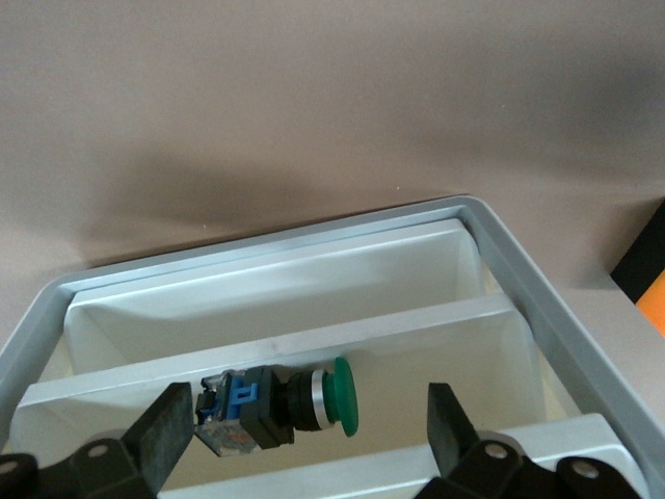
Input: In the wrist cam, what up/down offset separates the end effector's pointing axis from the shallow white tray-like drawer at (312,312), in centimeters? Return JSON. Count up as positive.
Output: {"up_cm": 1.2}
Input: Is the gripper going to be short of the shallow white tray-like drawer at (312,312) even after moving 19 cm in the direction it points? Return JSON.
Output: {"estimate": false}
